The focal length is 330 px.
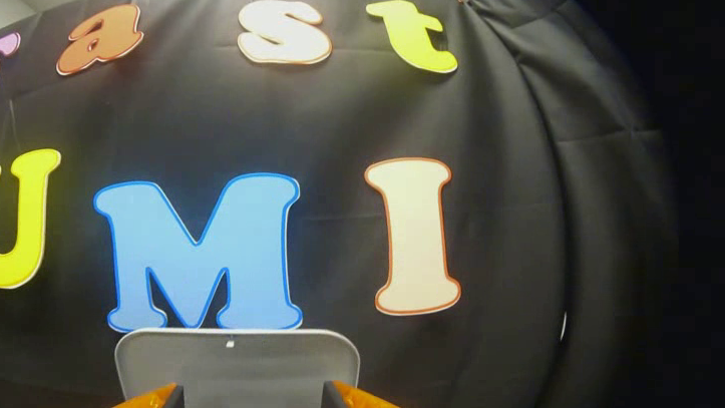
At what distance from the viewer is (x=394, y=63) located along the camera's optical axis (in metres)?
0.64

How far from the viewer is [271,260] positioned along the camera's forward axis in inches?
18.78

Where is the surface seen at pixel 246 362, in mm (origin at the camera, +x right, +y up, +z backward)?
(-76, -127, -192)

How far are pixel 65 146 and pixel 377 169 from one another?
56.2 centimetres

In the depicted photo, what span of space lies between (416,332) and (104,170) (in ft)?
2.08

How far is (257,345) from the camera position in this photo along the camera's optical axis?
197 millimetres

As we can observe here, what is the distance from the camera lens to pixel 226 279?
1.473ft

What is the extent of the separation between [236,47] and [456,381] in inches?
34.09

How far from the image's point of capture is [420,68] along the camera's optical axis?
0.66m

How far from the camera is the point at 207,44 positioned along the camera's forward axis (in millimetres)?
527

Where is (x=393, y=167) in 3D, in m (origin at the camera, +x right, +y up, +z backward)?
(0.058, 0.072, -0.573)

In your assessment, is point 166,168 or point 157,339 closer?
point 157,339

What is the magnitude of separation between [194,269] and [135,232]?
12.2cm

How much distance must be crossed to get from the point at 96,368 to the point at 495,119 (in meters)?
1.00

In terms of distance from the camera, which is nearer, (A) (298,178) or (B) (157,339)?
(B) (157,339)

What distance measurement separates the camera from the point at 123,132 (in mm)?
437

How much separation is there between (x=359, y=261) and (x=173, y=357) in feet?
1.21

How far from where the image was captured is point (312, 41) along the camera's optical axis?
1.967ft

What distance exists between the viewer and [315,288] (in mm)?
491

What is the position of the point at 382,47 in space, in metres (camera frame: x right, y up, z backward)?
(0.075, 0.390, -0.643)

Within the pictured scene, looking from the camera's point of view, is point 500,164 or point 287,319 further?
point 500,164
